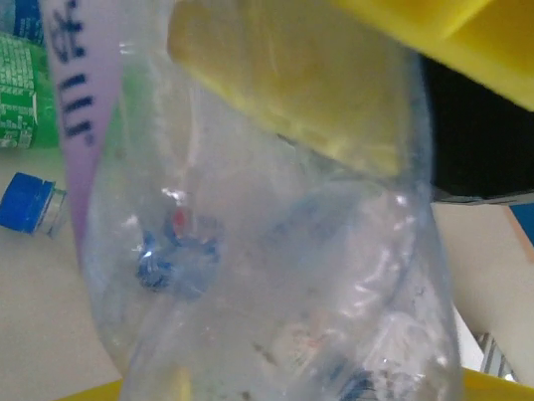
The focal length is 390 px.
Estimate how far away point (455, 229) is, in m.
0.624
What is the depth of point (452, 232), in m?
0.628
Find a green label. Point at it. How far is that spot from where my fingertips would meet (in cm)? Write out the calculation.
Where the fingertips would meet: at (305, 383), depth ≈ 9.4 cm
Green label: at (7, 70), depth ≈ 19.7 cm
Ahead = object depth - fingertip depth = 19.7 - 9.4 = 10.3 cm
Right of the fingertips ≈ -15.0 cm
Down from the fingertips ≈ -12.0 cm
Straight-line distance = √(ahead² + right² + down²) = √(10.3² + (-15.0)² + (-12.0)²) = 21.8 cm
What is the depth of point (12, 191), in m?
0.194
